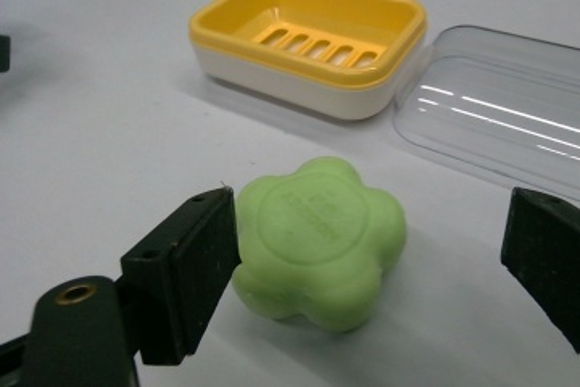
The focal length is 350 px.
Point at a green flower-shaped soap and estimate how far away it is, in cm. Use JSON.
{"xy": [321, 224], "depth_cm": 11.8}
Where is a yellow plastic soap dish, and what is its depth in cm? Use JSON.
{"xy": [335, 55], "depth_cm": 23.5}
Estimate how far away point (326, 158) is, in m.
0.14
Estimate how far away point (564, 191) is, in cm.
16.7
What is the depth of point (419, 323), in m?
0.13
